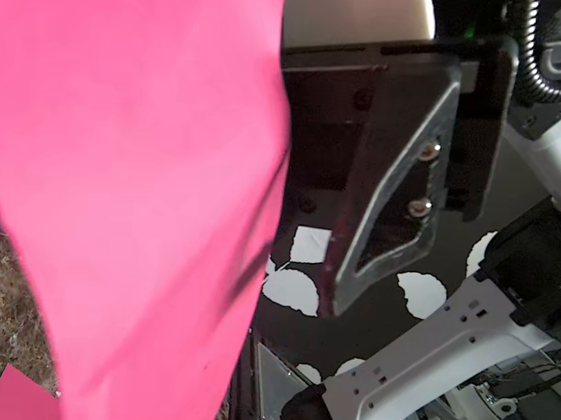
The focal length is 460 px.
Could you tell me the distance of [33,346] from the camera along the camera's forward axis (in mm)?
432

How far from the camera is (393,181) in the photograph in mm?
146

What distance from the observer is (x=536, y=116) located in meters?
0.29

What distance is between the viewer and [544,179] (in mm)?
356

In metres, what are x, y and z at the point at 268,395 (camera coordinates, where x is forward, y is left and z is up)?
(0.767, 0.023, -0.279)

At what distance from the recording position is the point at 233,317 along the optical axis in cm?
12.8

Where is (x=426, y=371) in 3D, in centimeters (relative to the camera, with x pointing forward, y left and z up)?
(48.0, -12.2, -13.8)

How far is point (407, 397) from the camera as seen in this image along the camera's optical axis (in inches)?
19.24

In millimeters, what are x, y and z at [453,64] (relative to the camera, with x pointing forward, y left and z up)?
(168, -47, 40)

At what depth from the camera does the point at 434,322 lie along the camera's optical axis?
490mm

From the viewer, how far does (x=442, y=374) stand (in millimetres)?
477

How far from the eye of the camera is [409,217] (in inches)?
6.95
